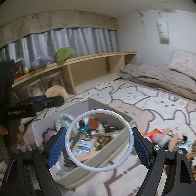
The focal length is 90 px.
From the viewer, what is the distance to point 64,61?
585 mm

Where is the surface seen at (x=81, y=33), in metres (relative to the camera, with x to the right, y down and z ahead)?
(-0.194, -0.765, 0.901)

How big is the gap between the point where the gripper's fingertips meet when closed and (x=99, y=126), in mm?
276

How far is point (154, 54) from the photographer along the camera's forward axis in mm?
969

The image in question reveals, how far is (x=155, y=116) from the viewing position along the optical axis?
0.436m

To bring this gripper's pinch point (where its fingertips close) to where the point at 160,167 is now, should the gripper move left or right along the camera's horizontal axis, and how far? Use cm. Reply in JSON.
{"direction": "right", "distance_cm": 4.1}

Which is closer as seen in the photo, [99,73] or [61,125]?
[61,125]

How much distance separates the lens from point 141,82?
2.702ft

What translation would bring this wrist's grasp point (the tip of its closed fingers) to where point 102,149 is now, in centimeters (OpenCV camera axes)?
(0.9, 8.3, 7.8)

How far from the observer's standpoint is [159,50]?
0.893 m

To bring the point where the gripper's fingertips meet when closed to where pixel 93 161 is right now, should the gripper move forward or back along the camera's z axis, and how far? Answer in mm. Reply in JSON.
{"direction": "forward", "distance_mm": 66}

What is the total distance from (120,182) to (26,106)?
0.305 metres

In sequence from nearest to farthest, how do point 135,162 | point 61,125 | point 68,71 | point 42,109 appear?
point 42,109 → point 135,162 → point 61,125 → point 68,71

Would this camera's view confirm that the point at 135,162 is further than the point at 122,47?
No

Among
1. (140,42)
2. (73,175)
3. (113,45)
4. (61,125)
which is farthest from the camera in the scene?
(113,45)

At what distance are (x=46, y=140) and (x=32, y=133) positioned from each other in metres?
0.183

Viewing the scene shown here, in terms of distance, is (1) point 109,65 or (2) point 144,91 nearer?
(2) point 144,91

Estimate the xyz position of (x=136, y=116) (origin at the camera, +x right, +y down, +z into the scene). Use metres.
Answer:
(0.209, 0.103, 0.471)

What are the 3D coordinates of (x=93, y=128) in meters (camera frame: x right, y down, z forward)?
(-0.017, 0.129, 0.375)

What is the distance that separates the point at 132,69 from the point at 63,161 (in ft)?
3.209

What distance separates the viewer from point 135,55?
1192 mm

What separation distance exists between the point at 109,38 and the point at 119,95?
3.226 feet

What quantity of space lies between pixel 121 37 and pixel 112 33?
160 mm

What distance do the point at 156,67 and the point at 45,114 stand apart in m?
1.036

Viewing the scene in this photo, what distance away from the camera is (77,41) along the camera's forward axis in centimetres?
91.7

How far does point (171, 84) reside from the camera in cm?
61.6

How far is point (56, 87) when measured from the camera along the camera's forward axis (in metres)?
0.195
